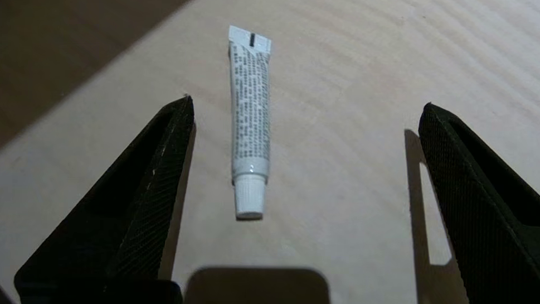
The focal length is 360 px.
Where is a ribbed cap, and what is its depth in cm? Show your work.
Pixel: (249, 197)
Opposite edges: (249, 174), (249, 219)
Apparent span = 219 − 174 = 45 px
Physical span ≈ 1.4 cm
Distance from the camera = focal length × physical span / apparent span = 360 × 1.4 / 45 = 11.2 cm
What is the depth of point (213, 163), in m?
0.127
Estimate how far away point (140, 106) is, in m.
0.134
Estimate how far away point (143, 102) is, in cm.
13.5
